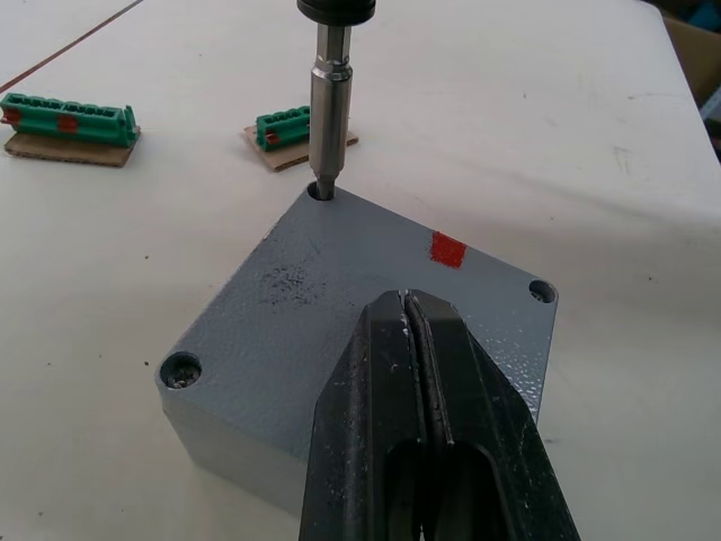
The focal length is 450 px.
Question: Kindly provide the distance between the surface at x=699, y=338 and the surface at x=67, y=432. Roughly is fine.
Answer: Close to 25 centimetres.

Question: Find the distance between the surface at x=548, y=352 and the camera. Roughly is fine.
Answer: Somewhere near 11 centimetres.

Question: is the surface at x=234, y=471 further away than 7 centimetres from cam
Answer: Yes

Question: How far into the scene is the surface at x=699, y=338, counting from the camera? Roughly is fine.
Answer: Estimated at 19 centimetres.

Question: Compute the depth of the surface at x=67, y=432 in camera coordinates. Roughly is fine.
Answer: 13 centimetres, roughly.

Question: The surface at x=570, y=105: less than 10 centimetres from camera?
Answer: No

